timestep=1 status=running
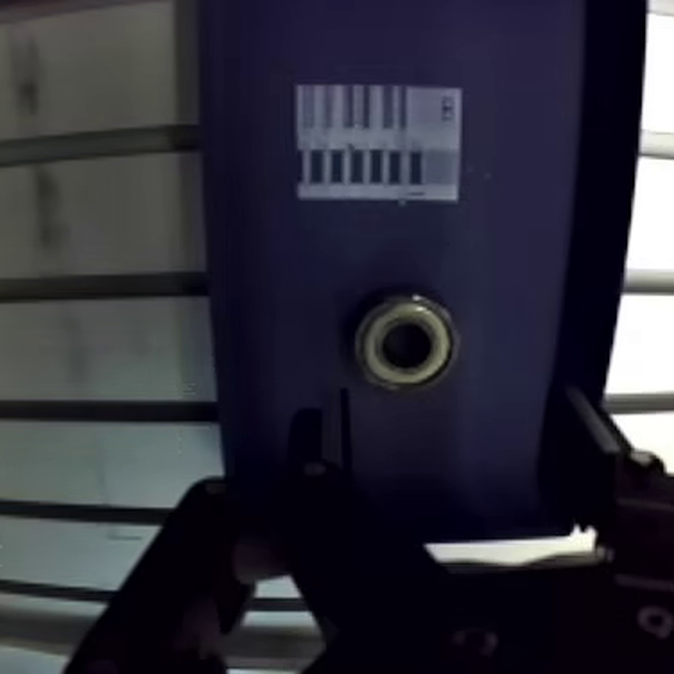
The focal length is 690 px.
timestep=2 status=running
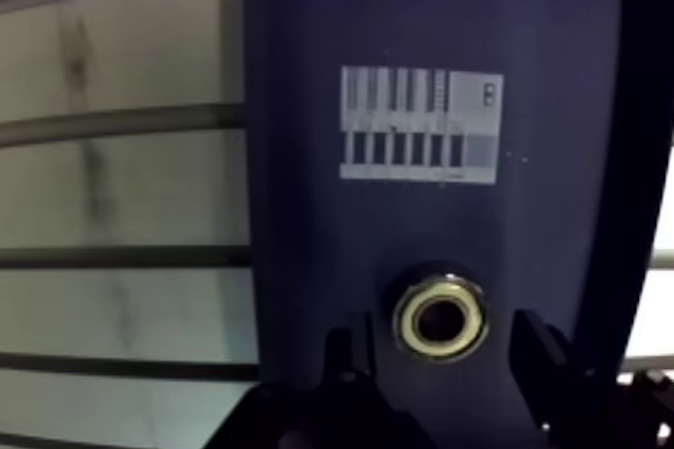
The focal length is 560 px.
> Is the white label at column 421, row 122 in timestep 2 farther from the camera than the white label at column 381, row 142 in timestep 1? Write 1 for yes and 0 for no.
0
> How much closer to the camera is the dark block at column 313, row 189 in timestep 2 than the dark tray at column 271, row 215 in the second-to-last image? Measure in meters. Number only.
0.038
